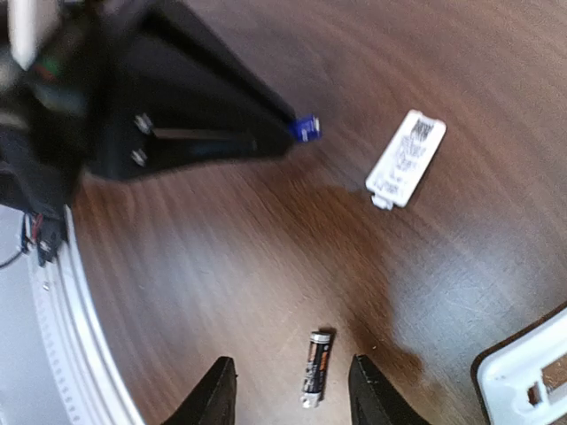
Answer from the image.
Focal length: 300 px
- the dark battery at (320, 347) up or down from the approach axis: Down
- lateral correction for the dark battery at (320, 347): Right
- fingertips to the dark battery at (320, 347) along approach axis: 0.04 meters
